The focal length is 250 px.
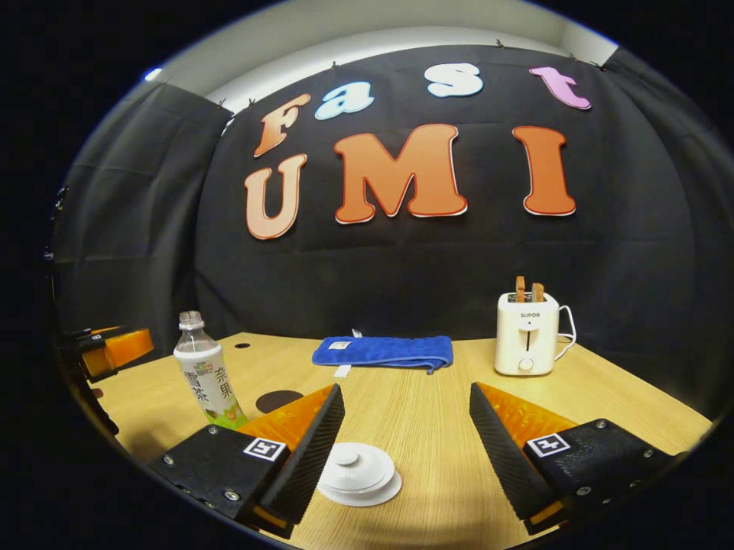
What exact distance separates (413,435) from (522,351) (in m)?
0.254

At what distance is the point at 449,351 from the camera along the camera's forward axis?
0.536 meters

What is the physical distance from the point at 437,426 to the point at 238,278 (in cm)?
89.5

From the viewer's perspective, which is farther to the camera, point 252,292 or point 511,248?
point 252,292

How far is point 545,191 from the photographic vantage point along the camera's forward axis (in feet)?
1.583

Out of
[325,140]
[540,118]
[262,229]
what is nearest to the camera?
[540,118]

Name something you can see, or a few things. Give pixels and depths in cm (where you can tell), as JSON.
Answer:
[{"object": "folded blue cloth", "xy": [384, 353], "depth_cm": 54.7}, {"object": "bottle", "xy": [205, 374], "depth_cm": 19.9}, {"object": "lidded white teacup", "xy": [357, 470]}, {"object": "white toaster", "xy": [526, 332], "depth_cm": 35.0}]

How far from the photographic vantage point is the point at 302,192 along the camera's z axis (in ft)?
2.483

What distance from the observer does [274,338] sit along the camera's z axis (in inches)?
32.32

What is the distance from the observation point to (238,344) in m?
0.748

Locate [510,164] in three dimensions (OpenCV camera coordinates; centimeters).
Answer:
(37.3, -34.6, 51.8)

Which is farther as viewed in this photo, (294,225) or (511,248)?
(294,225)

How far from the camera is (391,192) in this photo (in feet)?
2.143

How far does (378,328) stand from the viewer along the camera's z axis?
71.1cm

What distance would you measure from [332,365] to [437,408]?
11.96 inches

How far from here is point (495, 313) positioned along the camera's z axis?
0.586 metres

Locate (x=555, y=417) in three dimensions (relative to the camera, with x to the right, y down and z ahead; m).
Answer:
(0.086, 0.078, 0.071)

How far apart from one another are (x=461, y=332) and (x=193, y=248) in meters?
1.113
